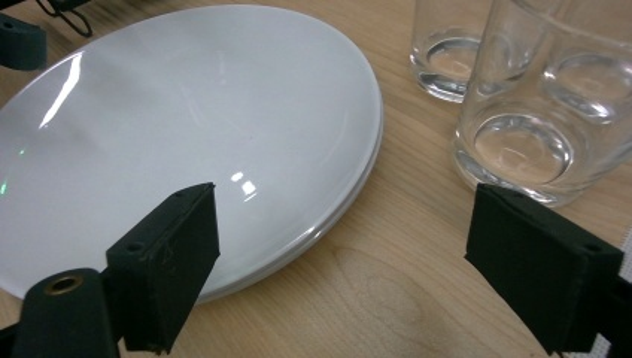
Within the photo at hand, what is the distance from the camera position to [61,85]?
195 mm

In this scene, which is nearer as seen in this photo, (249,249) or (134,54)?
(249,249)

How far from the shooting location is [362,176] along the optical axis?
0.138 metres

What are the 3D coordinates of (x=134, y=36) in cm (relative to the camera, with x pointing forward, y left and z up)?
(21.9, 12.3, 9.7)

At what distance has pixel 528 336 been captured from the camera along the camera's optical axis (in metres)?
0.119

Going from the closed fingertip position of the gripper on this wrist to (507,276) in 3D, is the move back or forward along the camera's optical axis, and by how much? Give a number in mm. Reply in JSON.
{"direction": "back", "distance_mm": 32}

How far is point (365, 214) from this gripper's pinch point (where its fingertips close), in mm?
46

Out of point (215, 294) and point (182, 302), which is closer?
point (182, 302)

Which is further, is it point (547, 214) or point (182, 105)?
point (182, 105)

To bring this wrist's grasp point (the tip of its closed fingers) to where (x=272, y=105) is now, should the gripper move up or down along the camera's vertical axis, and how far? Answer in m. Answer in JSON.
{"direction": "up", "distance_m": 0.051}

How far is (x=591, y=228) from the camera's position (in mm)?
140

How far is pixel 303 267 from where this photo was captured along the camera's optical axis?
0.141 m

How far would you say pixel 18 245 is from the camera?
0.125 meters

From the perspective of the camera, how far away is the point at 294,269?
0.141m

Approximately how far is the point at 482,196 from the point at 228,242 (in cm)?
10.2

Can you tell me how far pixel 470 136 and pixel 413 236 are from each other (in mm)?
54

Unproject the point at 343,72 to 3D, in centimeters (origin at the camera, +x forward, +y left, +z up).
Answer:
(18.7, -1.7, 6.2)

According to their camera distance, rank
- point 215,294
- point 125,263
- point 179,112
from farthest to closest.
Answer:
point 179,112 → point 215,294 → point 125,263

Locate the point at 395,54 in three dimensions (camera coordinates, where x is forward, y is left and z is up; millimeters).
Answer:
(224, -56, 86)

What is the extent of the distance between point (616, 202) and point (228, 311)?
0.587ft

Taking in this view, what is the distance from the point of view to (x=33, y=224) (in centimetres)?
14.5

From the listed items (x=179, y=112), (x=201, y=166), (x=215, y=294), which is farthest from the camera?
(x=179, y=112)

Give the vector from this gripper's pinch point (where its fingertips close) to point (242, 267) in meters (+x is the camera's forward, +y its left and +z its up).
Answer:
(0.009, 0.036, -0.027)

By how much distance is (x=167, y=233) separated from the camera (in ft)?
0.226

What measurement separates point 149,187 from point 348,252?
4.28 inches

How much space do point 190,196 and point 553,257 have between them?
0.279 ft

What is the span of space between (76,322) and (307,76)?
0.578 feet
